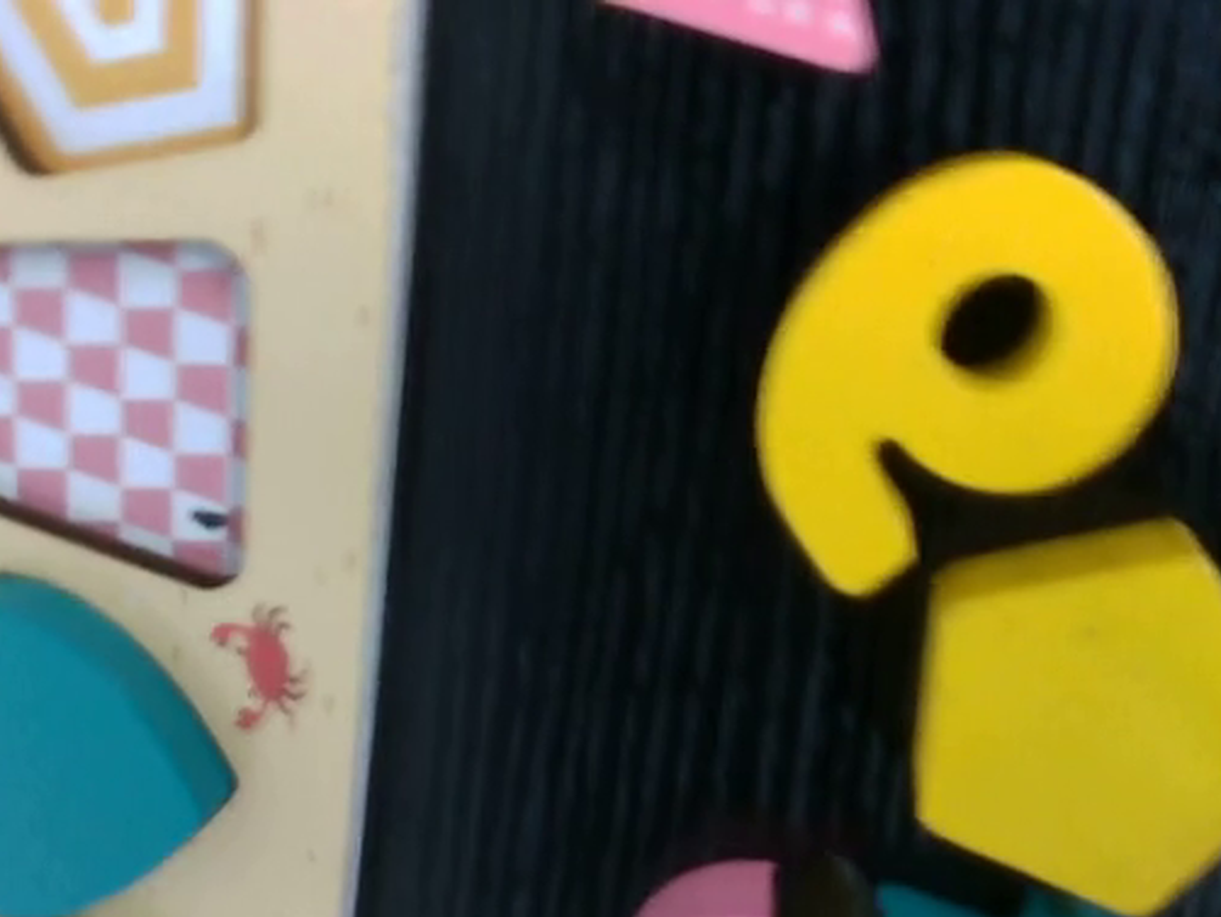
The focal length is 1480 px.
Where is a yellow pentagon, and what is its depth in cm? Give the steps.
Position in the image: (1112, 730)
Edge pixels: (989, 556), (1180, 889)
Size in pixels = sqrt((1180 - 989)^2 + (889 - 556)^2) = 384 px
Physical size: about 3.4 cm
Distance = focal length * physical size / size in pixels = 1480 * 3.4 / 384 = 13.1 cm
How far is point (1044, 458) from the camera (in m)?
0.12
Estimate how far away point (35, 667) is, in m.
0.14
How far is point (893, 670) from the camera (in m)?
0.14
